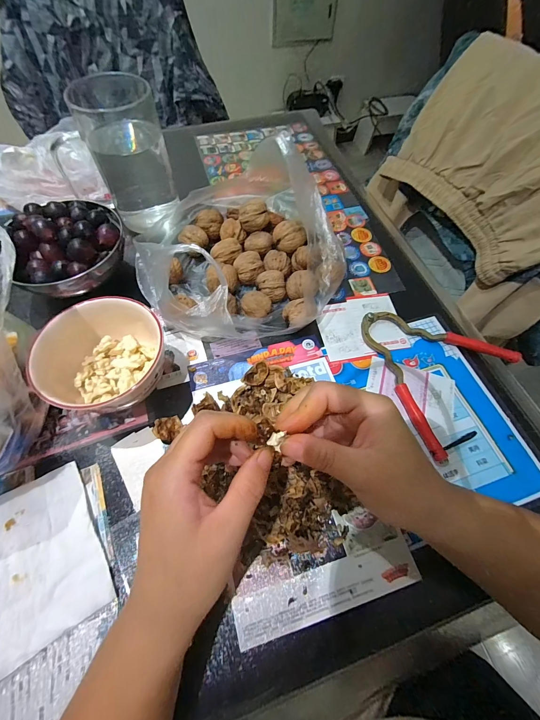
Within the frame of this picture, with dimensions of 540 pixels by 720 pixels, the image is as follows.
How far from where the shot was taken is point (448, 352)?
13.79 inches

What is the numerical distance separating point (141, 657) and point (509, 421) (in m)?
0.365

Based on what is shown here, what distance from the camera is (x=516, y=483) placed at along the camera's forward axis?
0.283 m

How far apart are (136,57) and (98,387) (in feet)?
3.346

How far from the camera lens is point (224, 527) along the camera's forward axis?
14.4 cm

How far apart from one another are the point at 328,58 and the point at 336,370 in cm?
212.8

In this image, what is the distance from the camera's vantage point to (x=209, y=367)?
33.2 cm

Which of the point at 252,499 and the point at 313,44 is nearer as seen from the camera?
the point at 252,499

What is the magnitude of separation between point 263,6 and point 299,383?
6.569 ft

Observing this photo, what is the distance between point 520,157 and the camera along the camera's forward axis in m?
0.464

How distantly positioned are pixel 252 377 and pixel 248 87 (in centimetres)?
198.9

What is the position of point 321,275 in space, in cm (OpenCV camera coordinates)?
(6.1, -10.1, 35.2)

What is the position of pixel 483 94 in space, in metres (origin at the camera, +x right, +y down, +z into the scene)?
(0.370, -0.460, 0.511)

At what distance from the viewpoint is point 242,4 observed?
1366 mm

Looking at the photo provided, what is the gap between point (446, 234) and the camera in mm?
599

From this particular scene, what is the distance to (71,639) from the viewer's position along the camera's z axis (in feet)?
0.724

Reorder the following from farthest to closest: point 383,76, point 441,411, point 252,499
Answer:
1. point 383,76
2. point 441,411
3. point 252,499

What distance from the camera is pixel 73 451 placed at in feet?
0.927

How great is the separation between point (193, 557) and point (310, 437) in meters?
0.082

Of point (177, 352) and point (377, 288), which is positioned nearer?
point (177, 352)

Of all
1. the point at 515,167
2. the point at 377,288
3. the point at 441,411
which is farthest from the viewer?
the point at 515,167

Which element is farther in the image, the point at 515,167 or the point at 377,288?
the point at 515,167

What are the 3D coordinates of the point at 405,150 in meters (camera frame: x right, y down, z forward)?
(0.287, -0.443, 0.625)
